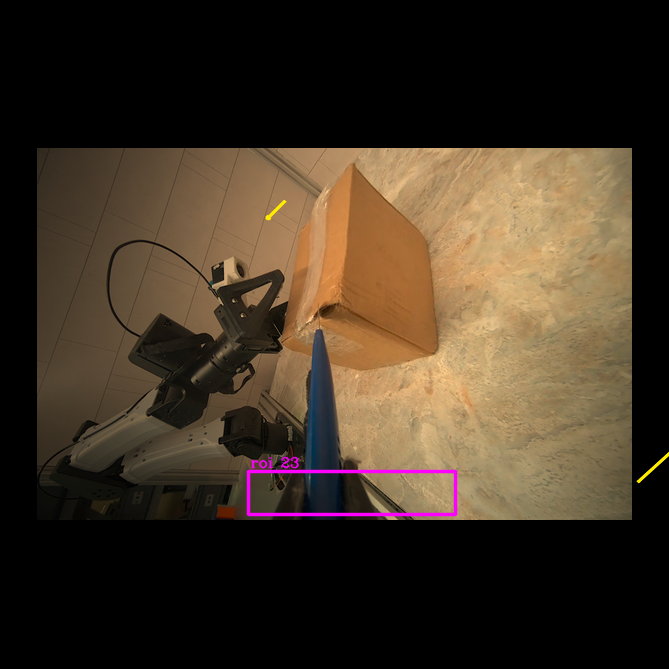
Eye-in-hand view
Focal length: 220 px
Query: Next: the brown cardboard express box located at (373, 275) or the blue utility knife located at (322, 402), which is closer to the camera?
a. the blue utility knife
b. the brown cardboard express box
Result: a.
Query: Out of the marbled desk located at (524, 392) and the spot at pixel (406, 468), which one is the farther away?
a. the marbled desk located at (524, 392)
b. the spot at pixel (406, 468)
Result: b.
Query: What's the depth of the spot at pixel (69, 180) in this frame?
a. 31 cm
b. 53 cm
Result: b.
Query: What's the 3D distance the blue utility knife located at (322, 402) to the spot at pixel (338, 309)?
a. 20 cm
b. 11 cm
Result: b.
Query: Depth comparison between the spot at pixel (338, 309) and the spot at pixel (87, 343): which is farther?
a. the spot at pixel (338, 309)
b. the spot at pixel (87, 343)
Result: b.
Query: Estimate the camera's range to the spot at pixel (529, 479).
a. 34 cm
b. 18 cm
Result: b.
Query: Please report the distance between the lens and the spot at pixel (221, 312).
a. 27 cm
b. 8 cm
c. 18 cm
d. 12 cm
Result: a.
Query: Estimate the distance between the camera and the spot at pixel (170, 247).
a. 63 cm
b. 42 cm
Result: a.
